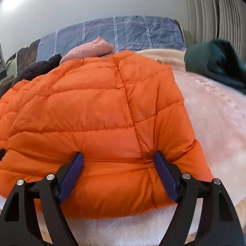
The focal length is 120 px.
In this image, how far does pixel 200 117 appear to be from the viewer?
5.86 inches

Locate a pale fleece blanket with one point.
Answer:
(225, 123)

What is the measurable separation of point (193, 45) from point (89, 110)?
0.460 m

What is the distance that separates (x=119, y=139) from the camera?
0.113m

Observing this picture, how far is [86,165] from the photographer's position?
10.7 centimetres

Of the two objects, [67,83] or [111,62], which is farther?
[111,62]

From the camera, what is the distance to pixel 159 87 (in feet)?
0.423

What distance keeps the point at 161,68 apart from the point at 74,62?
0.520ft

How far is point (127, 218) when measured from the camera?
0.081 metres

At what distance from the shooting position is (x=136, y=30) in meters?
0.826

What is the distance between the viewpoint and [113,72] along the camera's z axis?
157 mm

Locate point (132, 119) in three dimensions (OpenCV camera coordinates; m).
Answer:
(0.010, -0.003, 0.121)

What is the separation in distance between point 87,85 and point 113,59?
4.11 inches

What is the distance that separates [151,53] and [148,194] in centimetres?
69.2

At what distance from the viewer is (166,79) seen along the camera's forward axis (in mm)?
136

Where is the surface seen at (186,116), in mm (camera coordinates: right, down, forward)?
(63, -7, 104)

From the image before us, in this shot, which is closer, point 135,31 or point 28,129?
point 28,129

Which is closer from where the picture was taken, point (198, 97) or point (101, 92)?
point (101, 92)
